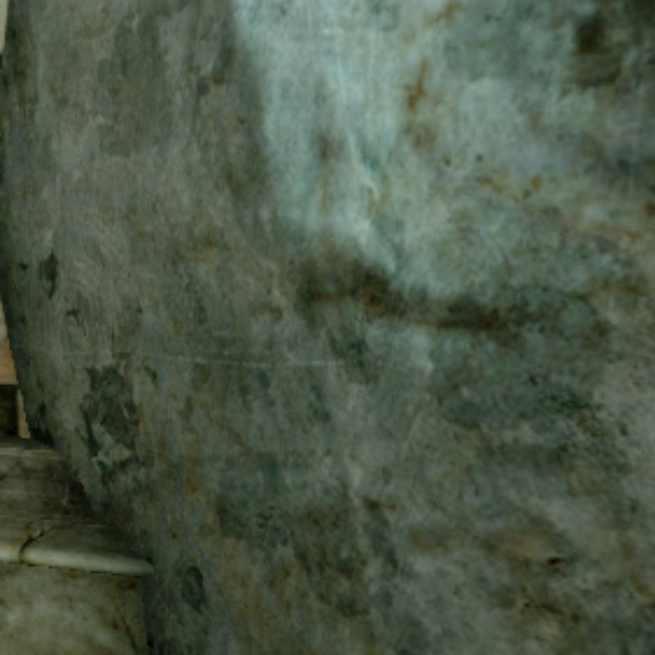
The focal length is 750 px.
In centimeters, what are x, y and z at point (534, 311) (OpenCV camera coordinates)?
(29, -2, 105)

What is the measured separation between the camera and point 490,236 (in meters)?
1.05

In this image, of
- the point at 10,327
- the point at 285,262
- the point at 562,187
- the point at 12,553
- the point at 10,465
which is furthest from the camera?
the point at 10,327

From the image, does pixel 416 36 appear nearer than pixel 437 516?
Yes

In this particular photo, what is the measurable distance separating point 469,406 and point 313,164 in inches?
18.4

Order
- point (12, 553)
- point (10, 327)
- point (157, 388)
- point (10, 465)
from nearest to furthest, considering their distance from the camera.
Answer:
point (157, 388) → point (12, 553) → point (10, 465) → point (10, 327)

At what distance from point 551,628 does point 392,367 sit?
47 cm

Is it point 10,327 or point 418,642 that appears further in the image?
point 10,327

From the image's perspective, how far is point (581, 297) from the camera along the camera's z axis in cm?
101

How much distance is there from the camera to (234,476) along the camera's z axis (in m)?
1.47

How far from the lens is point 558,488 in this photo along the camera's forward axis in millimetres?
1101

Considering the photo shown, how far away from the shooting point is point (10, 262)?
2.11 metres

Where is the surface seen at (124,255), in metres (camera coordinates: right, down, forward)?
(-0.45, -0.16, 1.66)

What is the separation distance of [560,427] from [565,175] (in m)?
0.36

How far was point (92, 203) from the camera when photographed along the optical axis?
1747mm

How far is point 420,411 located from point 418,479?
119mm

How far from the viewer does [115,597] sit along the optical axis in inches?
70.7

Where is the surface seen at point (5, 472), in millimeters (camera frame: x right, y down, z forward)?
(-856, 383, 2020)

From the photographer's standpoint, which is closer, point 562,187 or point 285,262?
point 562,187

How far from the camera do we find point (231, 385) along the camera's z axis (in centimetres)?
143

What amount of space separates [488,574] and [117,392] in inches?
37.7

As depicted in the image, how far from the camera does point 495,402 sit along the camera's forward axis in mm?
1119

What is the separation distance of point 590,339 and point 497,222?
0.21 m
